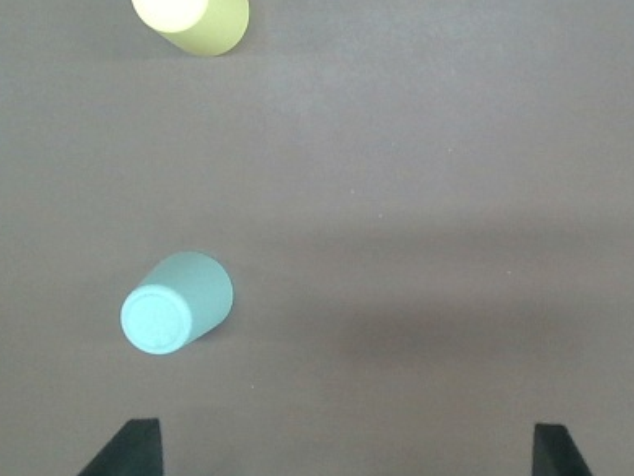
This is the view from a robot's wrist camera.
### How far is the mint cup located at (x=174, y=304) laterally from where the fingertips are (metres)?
Should be 0.156 metres left.

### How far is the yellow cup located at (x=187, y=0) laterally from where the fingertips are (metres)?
Should be 0.135 metres left.

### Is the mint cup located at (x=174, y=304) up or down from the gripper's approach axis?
The gripper should go down.

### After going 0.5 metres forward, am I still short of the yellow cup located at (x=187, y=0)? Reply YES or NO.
NO

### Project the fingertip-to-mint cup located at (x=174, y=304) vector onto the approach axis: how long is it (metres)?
About 0.315 metres along the axis.

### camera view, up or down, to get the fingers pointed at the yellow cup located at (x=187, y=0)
Camera frame says up.

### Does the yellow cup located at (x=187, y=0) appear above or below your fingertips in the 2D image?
The yellow cup located at (x=187, y=0) appears above the fingertips in the 2D image.

